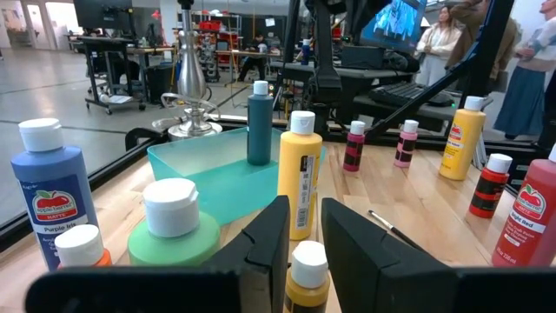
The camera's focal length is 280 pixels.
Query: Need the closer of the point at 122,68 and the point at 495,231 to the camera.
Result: The point at 495,231.
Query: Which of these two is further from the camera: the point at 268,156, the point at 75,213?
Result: The point at 268,156.
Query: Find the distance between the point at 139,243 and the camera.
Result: 14.2 cm.
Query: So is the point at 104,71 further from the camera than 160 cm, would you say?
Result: Yes.
